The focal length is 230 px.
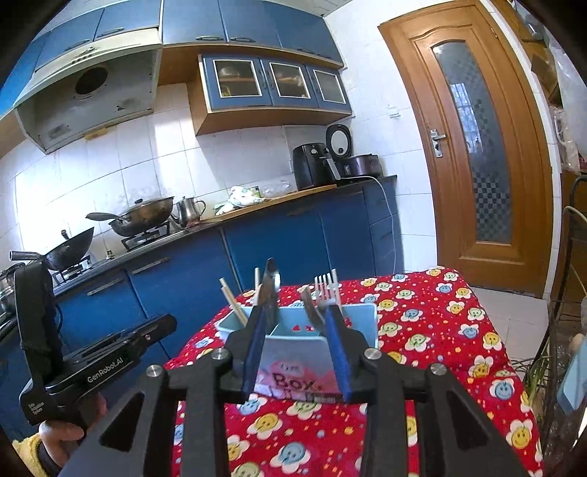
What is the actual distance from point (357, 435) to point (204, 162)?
1.38 m

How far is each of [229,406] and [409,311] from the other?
33.1 centimetres

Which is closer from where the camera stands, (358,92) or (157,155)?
(157,155)

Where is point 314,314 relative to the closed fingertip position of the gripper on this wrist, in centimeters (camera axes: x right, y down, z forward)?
(2.2, 3.1, 11.9)

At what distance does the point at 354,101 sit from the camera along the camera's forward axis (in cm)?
137.6

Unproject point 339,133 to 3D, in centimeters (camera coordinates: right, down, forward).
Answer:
(33.9, -91.1, 148.8)

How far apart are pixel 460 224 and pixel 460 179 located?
0.924 ft

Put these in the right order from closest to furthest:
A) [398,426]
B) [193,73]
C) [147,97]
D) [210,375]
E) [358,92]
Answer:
[398,426], [210,375], [147,97], [193,73], [358,92]

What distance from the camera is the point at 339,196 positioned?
112.2cm

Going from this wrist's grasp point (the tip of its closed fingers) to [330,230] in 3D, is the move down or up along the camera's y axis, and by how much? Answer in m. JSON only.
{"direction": "up", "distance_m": 0.158}

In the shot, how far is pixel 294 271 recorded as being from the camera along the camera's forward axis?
99.8 centimetres

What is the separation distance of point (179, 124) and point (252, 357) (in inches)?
56.13

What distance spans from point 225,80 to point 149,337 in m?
1.25

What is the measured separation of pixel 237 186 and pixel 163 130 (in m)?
0.66

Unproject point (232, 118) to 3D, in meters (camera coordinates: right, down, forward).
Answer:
(-0.341, -0.756, 1.047)

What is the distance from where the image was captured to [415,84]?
3.166 ft

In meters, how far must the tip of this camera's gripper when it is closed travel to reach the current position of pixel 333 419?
0.17

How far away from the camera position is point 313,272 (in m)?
1.07

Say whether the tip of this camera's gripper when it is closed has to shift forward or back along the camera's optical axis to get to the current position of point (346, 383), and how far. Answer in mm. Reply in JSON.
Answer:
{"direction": "back", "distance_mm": 58}

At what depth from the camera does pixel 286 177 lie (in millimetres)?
1510

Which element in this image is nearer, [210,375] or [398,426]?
[398,426]

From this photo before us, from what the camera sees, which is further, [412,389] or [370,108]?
[370,108]

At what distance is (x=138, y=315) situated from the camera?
24.62 inches

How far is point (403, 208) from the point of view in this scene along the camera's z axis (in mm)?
1464

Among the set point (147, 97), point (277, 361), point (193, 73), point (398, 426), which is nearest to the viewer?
point (398, 426)

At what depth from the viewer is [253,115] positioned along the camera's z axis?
1.09 metres

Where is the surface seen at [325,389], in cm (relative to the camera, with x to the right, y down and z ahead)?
(3.6, 15.7, 22.8)
